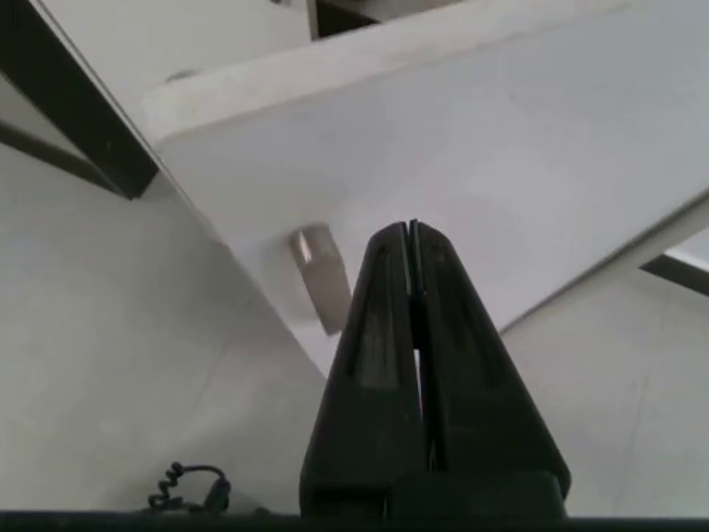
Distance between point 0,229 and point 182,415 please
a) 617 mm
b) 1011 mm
a) 617 mm

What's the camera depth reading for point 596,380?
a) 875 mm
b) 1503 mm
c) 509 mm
a) 875 mm

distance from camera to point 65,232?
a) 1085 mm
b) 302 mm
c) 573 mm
a) 1085 mm

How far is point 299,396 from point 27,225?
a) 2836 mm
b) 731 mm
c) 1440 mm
b) 731 mm

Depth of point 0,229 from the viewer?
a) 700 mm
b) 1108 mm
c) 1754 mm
b) 1108 mm

